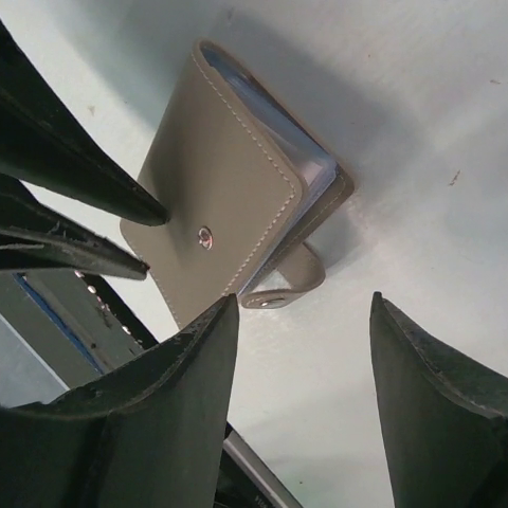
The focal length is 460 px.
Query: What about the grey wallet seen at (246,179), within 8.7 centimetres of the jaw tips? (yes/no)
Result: Yes.
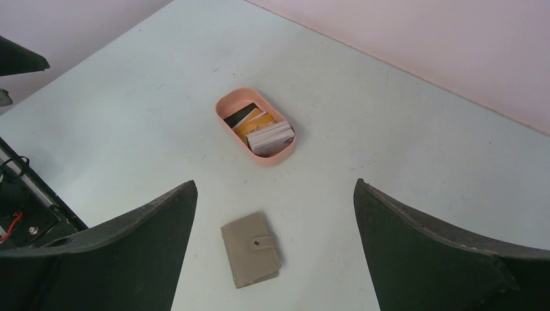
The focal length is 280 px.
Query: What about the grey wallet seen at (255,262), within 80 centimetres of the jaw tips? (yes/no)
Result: Yes.
